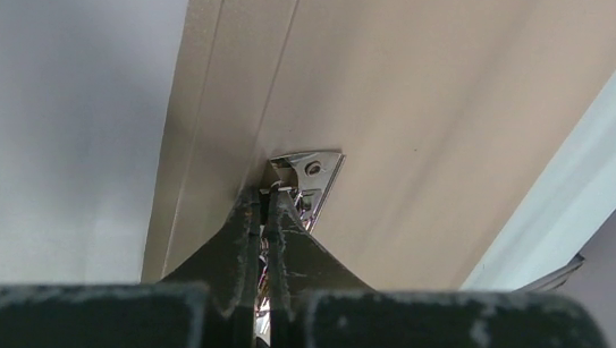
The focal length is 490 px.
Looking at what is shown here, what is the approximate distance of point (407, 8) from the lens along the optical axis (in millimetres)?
135

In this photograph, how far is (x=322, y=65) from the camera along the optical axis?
129mm

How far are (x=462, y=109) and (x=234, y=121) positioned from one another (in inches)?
4.32

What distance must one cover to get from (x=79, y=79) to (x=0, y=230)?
0.041 metres

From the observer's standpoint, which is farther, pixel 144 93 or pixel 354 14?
pixel 354 14

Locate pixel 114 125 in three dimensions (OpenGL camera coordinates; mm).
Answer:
(-44, 11, -100)

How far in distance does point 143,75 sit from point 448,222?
21.4 cm

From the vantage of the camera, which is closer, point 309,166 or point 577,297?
point 309,166

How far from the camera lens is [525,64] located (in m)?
0.204

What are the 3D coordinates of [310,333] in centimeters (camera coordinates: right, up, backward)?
(0.0, -1.0, -3.1)

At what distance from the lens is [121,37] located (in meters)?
0.087

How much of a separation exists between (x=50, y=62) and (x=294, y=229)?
5.9 cm

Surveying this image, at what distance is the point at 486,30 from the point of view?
0.168 metres

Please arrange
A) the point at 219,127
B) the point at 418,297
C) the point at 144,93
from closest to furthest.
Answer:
1. the point at 418,297
2. the point at 144,93
3. the point at 219,127

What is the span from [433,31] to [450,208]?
134 mm

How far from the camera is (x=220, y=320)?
0.118ft

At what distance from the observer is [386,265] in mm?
257

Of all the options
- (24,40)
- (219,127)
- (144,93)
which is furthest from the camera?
(219,127)

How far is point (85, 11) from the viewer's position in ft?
0.261

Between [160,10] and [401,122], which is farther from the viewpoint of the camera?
[401,122]

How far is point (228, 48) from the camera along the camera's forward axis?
10.5 cm

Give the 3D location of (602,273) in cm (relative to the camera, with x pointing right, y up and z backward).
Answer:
(36.7, -12.4, -63.6)

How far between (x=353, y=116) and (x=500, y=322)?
12.6 centimetres
